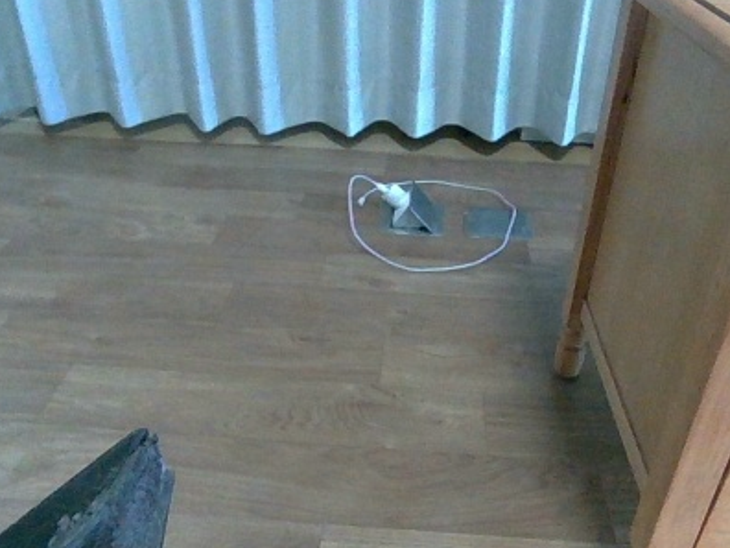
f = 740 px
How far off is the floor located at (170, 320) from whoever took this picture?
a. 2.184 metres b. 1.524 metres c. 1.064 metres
c
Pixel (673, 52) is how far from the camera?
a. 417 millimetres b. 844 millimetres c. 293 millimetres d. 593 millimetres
d
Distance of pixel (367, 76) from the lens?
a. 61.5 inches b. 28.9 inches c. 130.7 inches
a
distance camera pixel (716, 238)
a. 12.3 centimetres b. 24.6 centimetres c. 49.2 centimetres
c
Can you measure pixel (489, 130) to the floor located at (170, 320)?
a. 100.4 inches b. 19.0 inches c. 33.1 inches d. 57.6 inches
c
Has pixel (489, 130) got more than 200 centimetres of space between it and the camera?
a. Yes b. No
b
